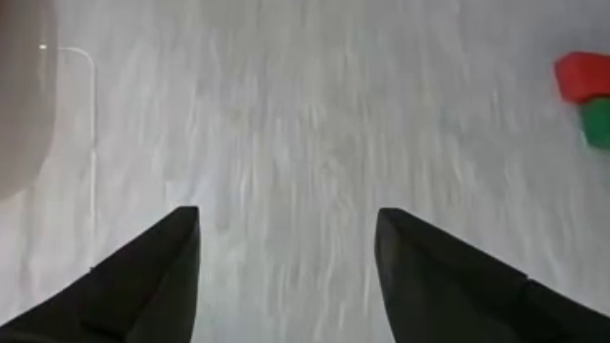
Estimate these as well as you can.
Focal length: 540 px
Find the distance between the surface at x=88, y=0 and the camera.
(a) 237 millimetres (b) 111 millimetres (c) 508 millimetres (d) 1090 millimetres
(a)
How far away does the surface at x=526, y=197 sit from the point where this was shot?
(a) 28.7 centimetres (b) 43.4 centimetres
(a)
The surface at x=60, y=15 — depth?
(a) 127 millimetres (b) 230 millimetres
(b)
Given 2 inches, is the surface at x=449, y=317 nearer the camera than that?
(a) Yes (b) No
(b)
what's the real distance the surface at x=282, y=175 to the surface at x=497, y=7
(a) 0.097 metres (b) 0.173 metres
(b)
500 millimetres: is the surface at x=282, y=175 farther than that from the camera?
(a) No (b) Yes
(a)
